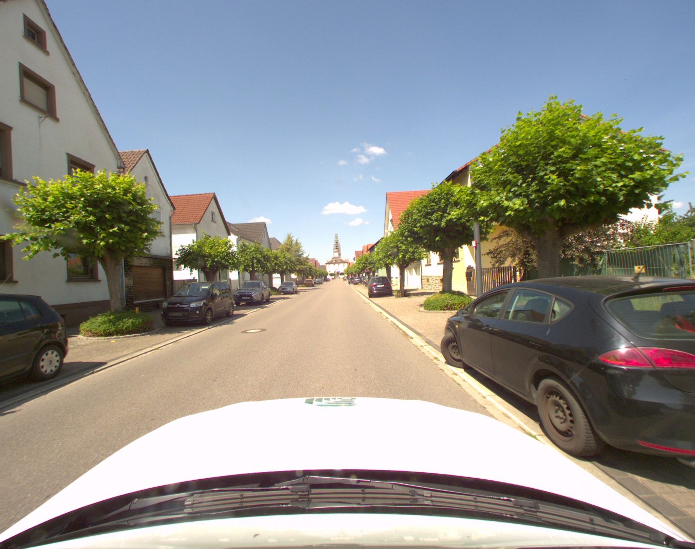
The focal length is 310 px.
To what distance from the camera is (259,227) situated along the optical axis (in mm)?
42603

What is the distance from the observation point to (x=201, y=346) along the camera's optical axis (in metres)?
7.58

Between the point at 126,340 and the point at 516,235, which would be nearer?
the point at 516,235

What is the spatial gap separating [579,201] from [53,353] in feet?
30.9

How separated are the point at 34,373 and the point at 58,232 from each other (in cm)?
471

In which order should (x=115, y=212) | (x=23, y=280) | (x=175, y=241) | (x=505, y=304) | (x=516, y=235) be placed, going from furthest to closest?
1. (x=175, y=241)
2. (x=23, y=280)
3. (x=115, y=212)
4. (x=516, y=235)
5. (x=505, y=304)

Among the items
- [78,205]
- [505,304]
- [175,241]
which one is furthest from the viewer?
[175,241]

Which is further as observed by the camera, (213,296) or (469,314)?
(213,296)

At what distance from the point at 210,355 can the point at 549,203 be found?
22.7 ft

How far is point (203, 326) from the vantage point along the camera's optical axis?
11.3 m

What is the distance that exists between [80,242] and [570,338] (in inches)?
437

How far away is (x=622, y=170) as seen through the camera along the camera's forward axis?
5.65 meters

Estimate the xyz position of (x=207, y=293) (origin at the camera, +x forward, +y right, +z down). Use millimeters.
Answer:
(11976, -5530, 739)

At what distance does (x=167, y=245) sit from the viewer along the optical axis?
61.4 feet

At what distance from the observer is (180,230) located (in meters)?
22.5

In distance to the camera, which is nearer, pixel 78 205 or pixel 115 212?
pixel 78 205

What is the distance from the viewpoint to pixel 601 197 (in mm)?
5701

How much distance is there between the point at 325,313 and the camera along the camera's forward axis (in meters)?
13.4

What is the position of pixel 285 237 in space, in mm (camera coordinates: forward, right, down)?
(45652, -9329, -5346)

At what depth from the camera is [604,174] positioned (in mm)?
5462

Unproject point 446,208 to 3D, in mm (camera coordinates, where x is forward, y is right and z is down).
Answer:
(11676, 3530, -2360)

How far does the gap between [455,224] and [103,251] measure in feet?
39.3

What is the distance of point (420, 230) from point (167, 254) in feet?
50.2
